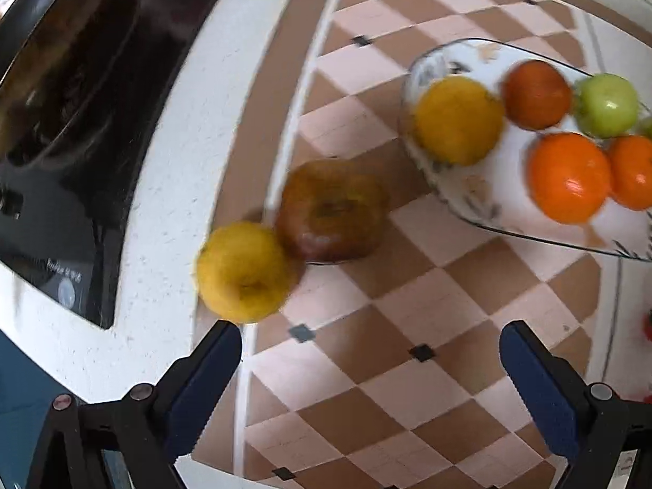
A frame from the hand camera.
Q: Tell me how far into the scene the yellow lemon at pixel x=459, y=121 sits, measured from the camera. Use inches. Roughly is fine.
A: 7 inches
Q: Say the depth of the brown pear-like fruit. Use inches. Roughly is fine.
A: 7 inches
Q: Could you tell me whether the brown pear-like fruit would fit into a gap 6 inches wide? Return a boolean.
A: True
